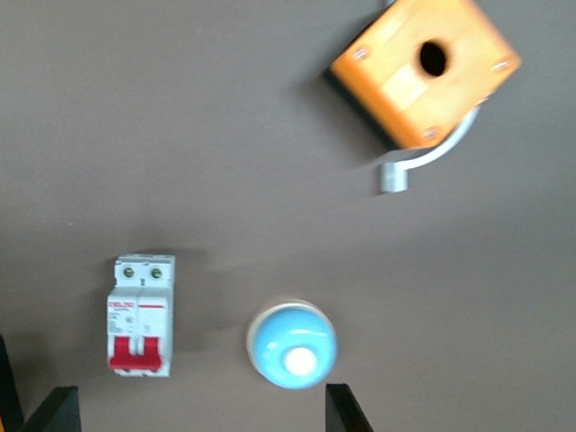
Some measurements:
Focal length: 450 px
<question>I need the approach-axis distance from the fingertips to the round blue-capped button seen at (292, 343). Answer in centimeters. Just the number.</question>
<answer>14</answer>
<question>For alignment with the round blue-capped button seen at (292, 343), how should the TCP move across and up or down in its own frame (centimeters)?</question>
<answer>right by 5, then down by 3</answer>
